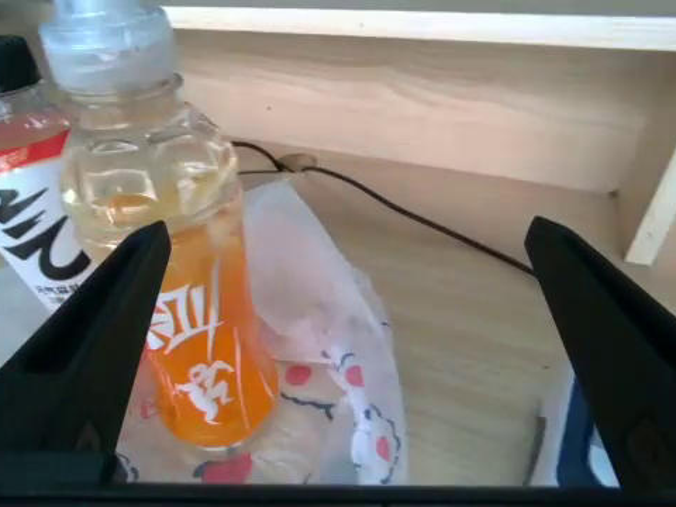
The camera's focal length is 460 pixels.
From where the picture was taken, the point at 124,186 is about 15.2cm away.
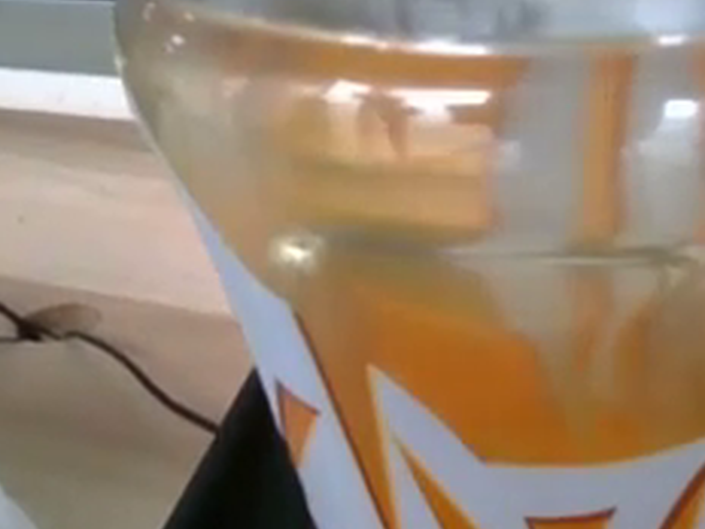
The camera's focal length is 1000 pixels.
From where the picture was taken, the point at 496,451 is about 7.1cm away.
